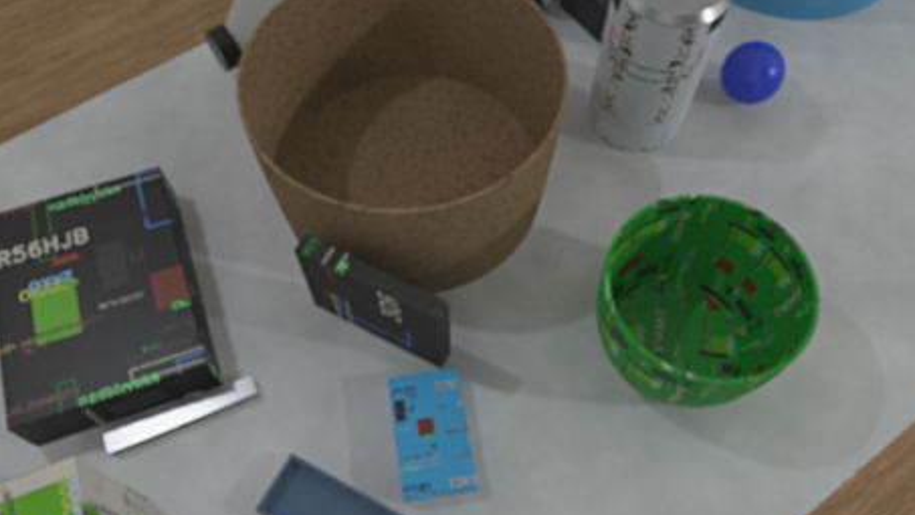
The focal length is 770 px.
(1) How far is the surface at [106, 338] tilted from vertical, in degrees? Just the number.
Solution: 90
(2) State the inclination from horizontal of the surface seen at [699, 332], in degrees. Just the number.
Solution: 0
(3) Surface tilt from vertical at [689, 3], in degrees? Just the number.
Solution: 89
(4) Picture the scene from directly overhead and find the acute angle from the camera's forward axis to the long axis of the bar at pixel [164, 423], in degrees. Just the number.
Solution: 66
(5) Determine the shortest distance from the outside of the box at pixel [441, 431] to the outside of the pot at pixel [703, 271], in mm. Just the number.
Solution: 84
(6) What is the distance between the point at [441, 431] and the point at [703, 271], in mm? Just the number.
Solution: 189
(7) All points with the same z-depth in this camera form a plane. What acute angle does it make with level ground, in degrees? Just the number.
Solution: 29
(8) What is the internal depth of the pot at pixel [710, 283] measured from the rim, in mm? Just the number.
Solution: 74
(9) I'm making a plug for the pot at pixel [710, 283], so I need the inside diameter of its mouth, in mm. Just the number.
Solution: 105
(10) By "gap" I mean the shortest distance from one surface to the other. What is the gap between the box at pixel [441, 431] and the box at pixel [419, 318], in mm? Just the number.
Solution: 6
